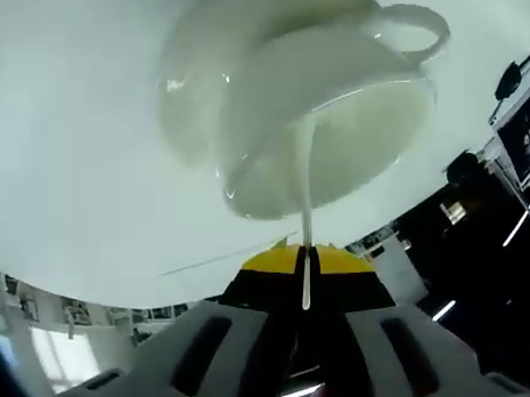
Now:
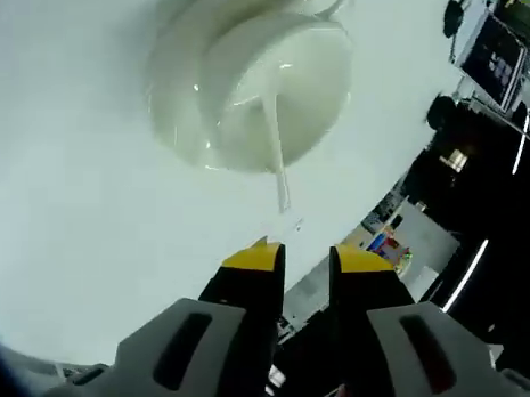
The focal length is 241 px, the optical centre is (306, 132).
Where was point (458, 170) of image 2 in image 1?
[453, 222]
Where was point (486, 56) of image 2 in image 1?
[524, 128]
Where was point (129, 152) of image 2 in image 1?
[126, 129]
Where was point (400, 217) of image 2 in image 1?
[383, 248]
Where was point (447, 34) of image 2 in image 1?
[497, 97]
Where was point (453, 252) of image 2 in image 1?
[419, 299]
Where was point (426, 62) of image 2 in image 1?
[468, 117]
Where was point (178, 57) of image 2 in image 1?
[210, 43]
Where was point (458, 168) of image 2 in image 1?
[454, 220]
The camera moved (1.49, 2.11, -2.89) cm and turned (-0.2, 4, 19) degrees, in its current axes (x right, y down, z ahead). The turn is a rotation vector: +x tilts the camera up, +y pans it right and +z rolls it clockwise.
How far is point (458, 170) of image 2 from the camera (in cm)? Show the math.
Match in image 1: (453, 222)
Lens distortion: too large to triangulate
Depth by eye: about 469.2 cm
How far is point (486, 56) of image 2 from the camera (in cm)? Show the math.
Match in image 1: (524, 128)
Lens distortion: too large to triangulate
Depth by eye: about 62.5 cm
